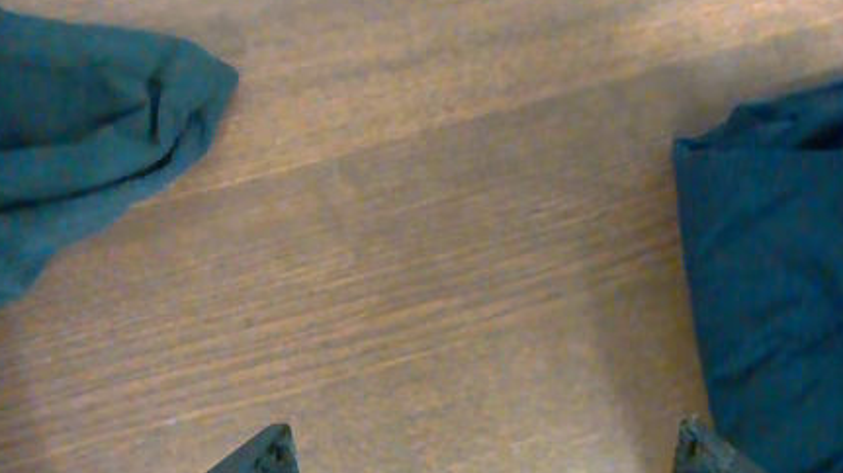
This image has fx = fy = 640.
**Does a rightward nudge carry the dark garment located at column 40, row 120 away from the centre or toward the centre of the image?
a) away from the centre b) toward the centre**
b) toward the centre

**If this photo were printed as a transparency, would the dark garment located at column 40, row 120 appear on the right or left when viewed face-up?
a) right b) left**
b) left

